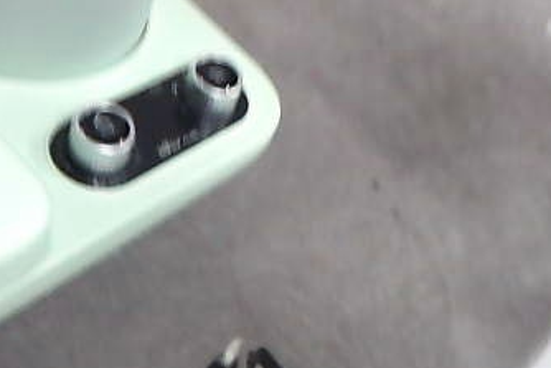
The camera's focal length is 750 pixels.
1. Does the knob at <101, 129> fit in 10 millimetres of space side to side? Answer in JSON.
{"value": false}
2. What's the z-distance of the knob at <101, 129> from the camera? Give it in millimeters. Answer in JSON.
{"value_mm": 386}
